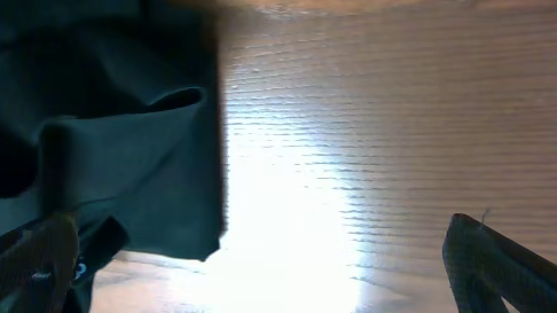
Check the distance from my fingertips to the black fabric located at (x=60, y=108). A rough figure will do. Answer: 0.13 m.
